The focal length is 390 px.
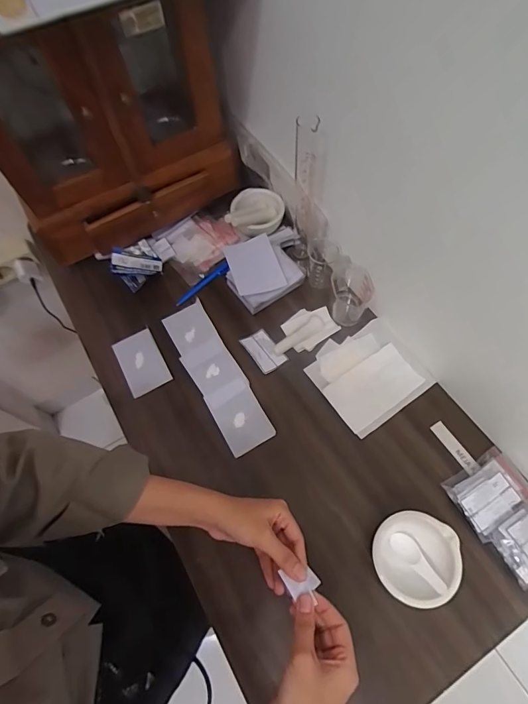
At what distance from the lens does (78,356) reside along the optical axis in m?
1.231

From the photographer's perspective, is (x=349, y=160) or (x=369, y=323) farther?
(x=369, y=323)

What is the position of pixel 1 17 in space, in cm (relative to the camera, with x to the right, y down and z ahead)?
(-28.4, -36.2, 42.6)

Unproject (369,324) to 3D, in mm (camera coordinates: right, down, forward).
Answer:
(177, -46, 657)

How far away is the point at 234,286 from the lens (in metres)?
0.697

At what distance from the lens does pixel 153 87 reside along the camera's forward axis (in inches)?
29.09

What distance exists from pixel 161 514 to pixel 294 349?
33.2 cm

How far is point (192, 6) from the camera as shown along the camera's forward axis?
1.601 feet

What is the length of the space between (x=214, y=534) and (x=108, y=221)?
1.798 ft

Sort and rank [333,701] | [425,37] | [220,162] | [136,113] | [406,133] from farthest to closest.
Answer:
1. [220,162]
2. [136,113]
3. [406,133]
4. [425,37]
5. [333,701]

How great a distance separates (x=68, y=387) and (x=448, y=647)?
128.7 centimetres

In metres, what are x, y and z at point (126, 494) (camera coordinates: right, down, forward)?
(-0.140, 0.145, 0.401)

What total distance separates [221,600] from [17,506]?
28.0cm

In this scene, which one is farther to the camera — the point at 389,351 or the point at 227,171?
the point at 227,171

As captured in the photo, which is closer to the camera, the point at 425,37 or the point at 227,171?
the point at 425,37

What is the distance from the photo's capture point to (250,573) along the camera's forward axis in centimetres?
50.9

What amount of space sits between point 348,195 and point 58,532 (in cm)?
58.2

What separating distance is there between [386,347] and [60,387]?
1.146 m

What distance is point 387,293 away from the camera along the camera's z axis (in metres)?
0.641

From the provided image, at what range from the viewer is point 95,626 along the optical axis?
43.8 cm

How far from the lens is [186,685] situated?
2.634ft

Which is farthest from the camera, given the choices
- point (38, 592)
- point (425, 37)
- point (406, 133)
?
point (406, 133)

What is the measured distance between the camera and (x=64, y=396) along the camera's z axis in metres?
1.393
